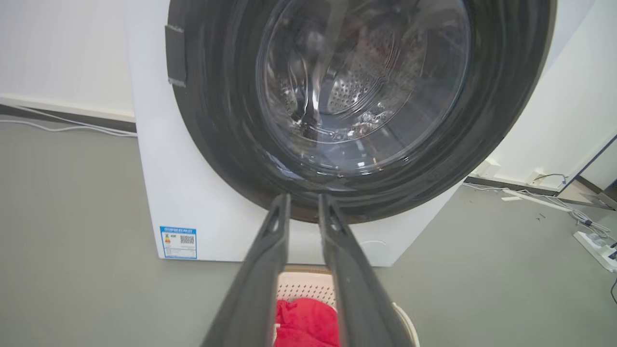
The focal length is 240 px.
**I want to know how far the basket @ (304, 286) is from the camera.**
Estimated at 44.6 cm.

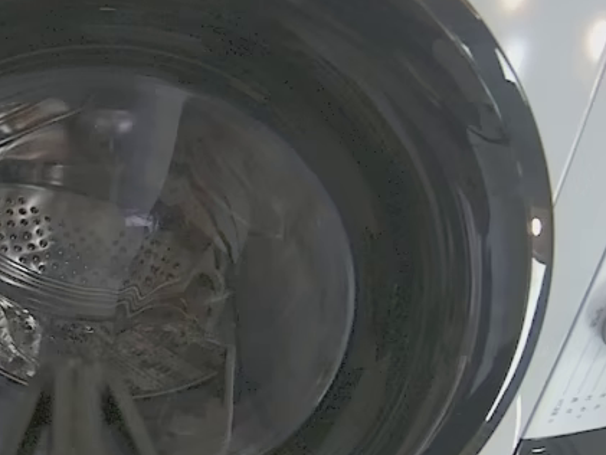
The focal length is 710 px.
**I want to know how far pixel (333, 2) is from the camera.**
Estimated at 31.4 cm.

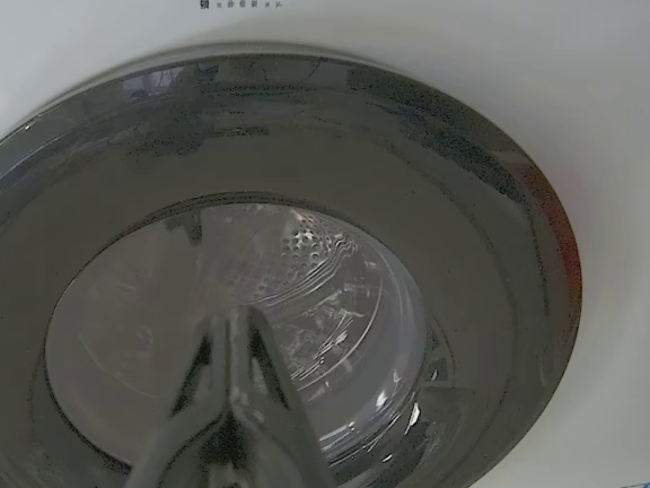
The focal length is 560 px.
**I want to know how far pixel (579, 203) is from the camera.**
Estimated at 39.1 cm.

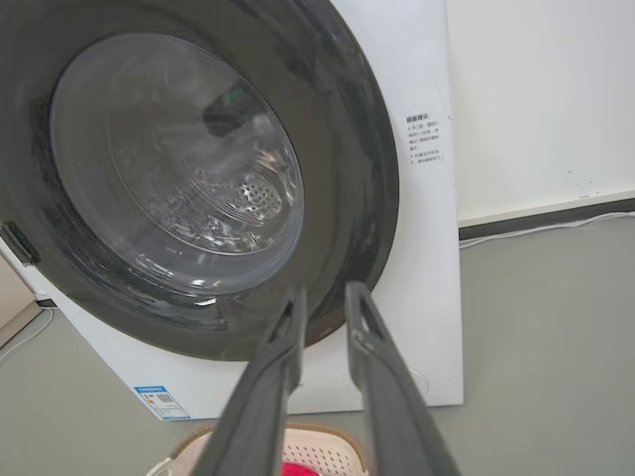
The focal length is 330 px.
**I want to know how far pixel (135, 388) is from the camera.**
Estimated at 55.5 cm.

